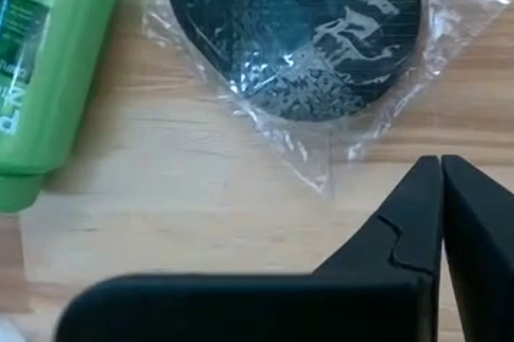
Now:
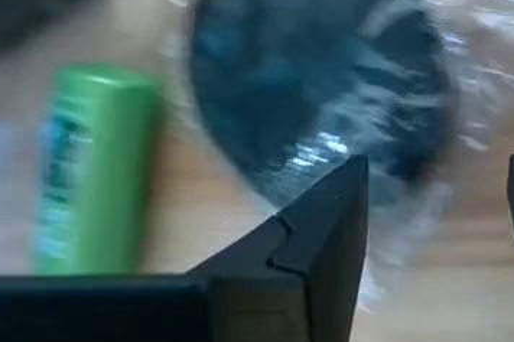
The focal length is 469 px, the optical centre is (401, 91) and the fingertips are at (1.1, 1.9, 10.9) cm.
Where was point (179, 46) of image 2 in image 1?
out of view
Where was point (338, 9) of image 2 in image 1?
out of view
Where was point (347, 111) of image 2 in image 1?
[335, 33]
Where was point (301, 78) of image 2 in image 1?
out of view
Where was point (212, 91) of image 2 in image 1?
out of view
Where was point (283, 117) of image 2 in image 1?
[269, 29]
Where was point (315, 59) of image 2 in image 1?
out of view
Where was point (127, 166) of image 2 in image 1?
[92, 53]
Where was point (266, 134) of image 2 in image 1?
[248, 41]
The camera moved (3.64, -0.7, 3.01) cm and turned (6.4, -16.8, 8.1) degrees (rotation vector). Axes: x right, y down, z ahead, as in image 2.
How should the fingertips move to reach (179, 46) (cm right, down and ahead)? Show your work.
In image 1: out of view, so can't triangulate
Estimated depth ≈ 17.0 cm
Right of the camera = (x − centre x) × depth / focal length = (179 − 401) × 17.0 / 469 = -8.0 cm
Down from the camera = (y − centre y) × depth / focal length = (46 − 91) × 17.0 / 469 = -1.6 cm
Offset = (right, down, depth) − fingertips = (-8.0, -1.6, 17.0) − (1.1, 1.9, 10.9) = (-9.1, -3.5, 6.1) cm
If I closed now, would that point be between the fingertips? no
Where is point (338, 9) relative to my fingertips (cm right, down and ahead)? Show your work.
In image 1: out of view, so can't triangulate
Estimated depth ≈ 12.9 cm
Right of the camera = (x − centre x) × depth / focal length = (338 − 401) × 12.9 / 469 = -1.7 cm
Down from the camera = (y − centre y) × depth / focal length = (9 − 91) × 12.9 / 469 = -2.3 cm
Offset = (right, down, depth) − fingertips = (-1.7, -2.3, 12.9) − (1.1, 1.9, 10.9) = (-2.8, -4.2, 2.0) cm
If I closed now, would that point be between the fingertips? no
